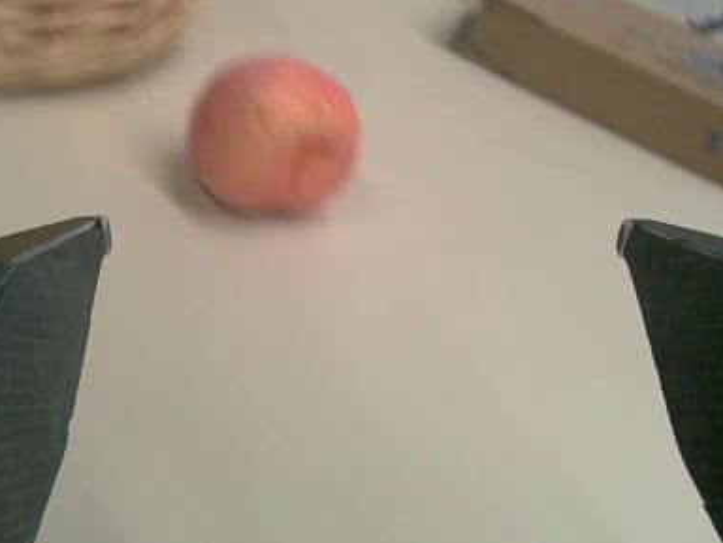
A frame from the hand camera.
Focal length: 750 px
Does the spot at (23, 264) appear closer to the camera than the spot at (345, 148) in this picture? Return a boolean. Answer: true
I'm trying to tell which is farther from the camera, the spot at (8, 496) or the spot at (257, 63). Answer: spot at (257, 63)
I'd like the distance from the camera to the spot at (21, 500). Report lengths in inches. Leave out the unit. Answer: 2.9
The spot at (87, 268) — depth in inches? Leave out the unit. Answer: 3.6
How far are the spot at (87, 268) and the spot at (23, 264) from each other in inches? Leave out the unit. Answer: 0.8
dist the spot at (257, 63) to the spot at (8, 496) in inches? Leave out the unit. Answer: 8.9
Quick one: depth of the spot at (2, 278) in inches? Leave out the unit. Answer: 2.7
